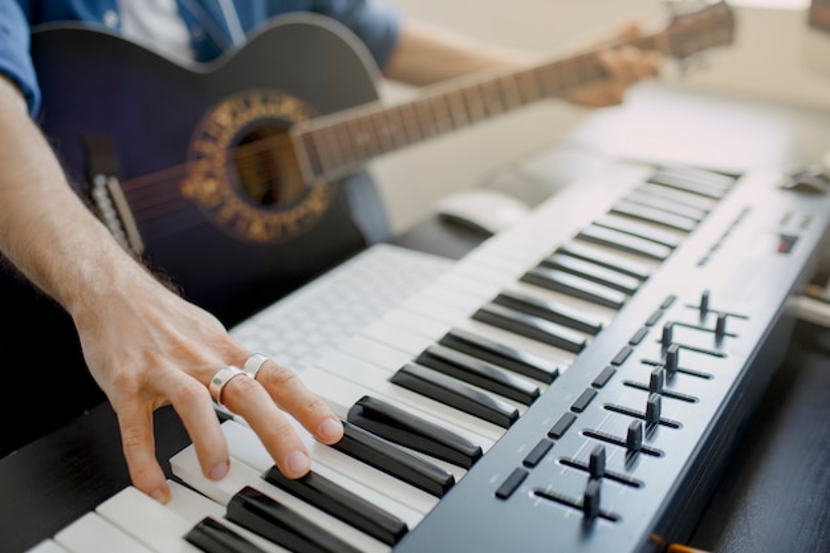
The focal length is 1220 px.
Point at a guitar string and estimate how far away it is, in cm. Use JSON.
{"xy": [237, 159], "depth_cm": 118.1}
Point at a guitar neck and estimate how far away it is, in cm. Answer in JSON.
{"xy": [439, 112], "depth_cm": 124.5}
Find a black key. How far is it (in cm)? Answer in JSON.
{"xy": [341, 504], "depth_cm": 73.1}
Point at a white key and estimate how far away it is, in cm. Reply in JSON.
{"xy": [365, 475], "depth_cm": 75.7}
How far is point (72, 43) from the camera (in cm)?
109.9
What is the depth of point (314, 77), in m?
1.247
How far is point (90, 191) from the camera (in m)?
1.106
